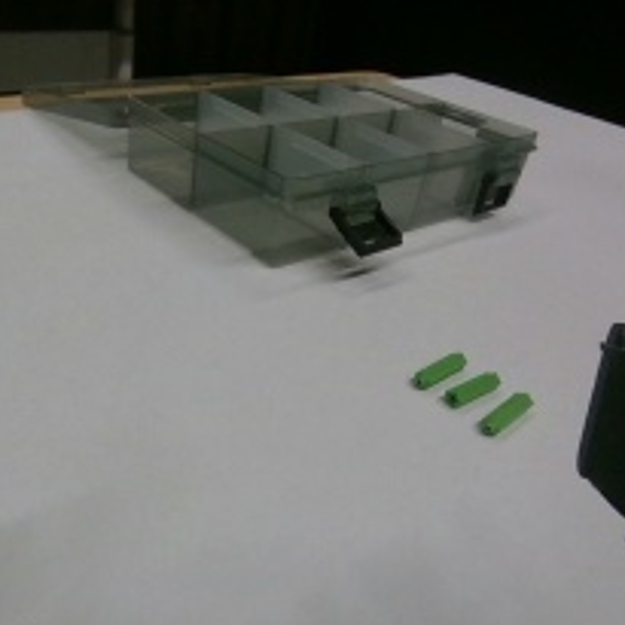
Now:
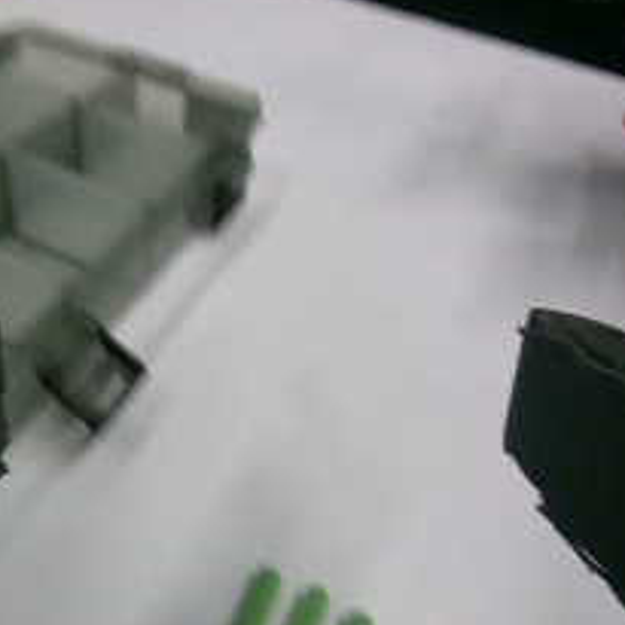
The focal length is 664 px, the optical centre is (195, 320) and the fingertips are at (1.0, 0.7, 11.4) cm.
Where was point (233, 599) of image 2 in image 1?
[427, 363]
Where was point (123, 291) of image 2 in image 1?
[400, 195]
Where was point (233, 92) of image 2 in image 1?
[515, 130]
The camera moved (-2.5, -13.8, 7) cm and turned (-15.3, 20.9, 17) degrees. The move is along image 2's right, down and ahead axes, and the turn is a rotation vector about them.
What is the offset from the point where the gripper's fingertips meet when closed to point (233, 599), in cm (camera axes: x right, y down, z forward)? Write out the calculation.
Same point in image 1: (427, 363)
Lens distortion: small
Corrected for the turn = (427, 363) rotated by (15.3, -20.9, -17) degrees = (157, 154)
Shift in y = 154 − 599 = -445 px
Pixels from centre = 154 − 320 = -166 px
Depth = (focal length × move down − pixels from centre × move ahead) / shift = (664 × (-13.8) − (-166) × 7) / (-445) = (-9163.2 − (-1162)) / (-445) = -8001.2 / (-445) = 18.0 cm
Right of the camera = (x − centre x) × depth / focal length = (233 − 195) × 18.0 / 664 = 1.0 cm
Down from the camera = (y − centre y) × depth / focal length = (599 − 320) × 18.0 / 664 = 7.6 cm
Offset = (right, down, depth) − fingertips = (1.0, 7.6, 18.0) − (1.0, 0.7, 11.4) = (0.0, 6.9, 6.6) cm
If I closed now, would that point be between the fingertips? no
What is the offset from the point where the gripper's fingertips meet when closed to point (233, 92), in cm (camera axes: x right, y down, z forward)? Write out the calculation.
Same point in image 1: (515, 130)
Lens distortion: small
Corrected for the turn = (515, 130) rotated by (15.3, -20.9, -17) degrees = (179, -111)
Shift in y = -111 − 92 = -203 px
Pixels from centre = -111 − 320 = -431 px
Depth = (focal length × move down − pixels from centre × move ahead) / shift = (664 × (-13.8) − (-431) × 7) / (-203) = (-9163.2 − (-3017)) / (-203) = -6146.2 / (-203) = 30.3 cm
Right of the camera = (x − centre x) × depth / focal length = (233 − 195) × 30.3 / 664 = 1.7 cm
Down from the camera = (y − centre y) × depth / focal length = (92 − 320) × 30.3 / 664 = -10.4 cm
Offset = (right, down, depth) − fingertips = (1.7, -10.4, 30.3) − (1.0, 0.7, 11.4) = (0.7, -11.1, 18.9) cm
If I closed now, would that point be between the fingertips? no
